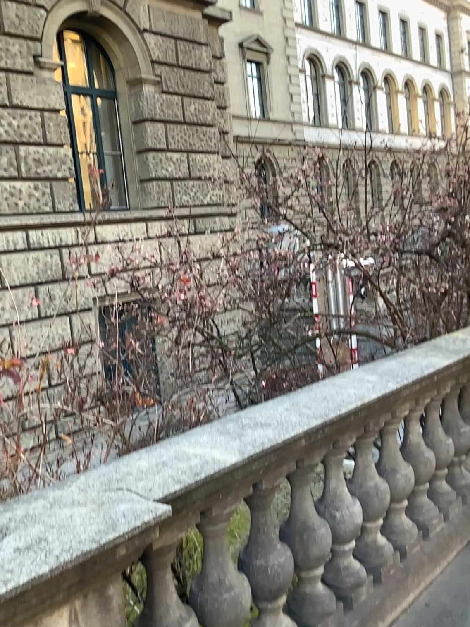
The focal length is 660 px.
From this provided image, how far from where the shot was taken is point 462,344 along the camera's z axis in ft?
11.4

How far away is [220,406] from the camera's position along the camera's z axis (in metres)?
2.82

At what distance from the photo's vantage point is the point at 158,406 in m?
2.50

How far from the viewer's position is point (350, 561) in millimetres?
2826

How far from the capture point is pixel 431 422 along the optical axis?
134 inches

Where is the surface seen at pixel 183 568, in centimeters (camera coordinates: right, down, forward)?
(-18, 88, 231)

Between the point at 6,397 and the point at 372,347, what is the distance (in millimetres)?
3068

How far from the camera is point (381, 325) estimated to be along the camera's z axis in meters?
4.49

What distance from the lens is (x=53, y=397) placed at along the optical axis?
1.99 meters

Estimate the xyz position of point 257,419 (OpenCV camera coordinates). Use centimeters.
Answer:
(8, 37, 232)

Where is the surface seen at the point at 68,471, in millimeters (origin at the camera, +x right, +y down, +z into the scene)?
(-479, 455, 1902)

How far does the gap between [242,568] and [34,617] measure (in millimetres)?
995

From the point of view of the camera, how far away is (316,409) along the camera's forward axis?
243cm

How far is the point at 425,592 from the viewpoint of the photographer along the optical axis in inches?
123

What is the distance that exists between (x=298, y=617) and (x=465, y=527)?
5.12ft

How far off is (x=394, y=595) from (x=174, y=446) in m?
1.49
